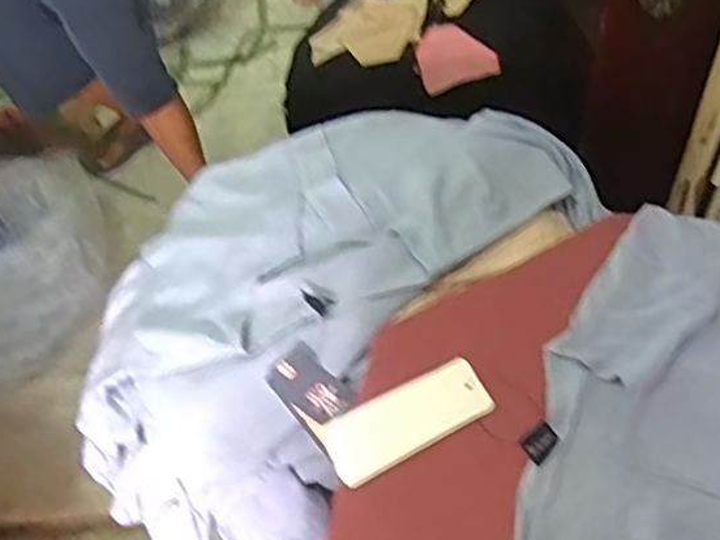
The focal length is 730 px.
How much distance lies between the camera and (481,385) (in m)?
0.531

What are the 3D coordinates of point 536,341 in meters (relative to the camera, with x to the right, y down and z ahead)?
(0.133, 0.053, 0.534)

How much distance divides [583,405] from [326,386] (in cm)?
25.3

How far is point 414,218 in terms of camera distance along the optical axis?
0.726 metres

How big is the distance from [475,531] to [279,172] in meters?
0.470

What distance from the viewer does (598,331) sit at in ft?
1.745

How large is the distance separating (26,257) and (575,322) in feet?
3.949

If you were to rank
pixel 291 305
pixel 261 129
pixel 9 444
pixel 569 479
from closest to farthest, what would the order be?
pixel 569 479 < pixel 291 305 < pixel 9 444 < pixel 261 129

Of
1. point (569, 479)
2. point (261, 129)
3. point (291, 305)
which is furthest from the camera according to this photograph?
point (261, 129)

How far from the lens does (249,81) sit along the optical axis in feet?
6.808

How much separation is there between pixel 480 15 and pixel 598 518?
808 millimetres

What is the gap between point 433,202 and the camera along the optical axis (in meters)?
0.730

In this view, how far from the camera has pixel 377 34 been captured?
1111mm

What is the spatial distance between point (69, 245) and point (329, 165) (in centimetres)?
91.6

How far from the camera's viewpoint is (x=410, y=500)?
49.3 cm

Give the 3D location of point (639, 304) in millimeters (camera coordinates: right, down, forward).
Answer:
(214, 26, 537)

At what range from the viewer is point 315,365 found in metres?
0.671

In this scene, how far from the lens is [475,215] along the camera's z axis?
2.408ft

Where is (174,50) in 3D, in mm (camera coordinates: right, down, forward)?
(-499, -600, 2140)

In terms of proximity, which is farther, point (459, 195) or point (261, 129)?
point (261, 129)

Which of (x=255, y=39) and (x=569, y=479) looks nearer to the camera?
(x=569, y=479)

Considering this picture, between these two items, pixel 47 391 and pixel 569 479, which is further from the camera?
pixel 47 391

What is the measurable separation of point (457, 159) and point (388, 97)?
327 mm
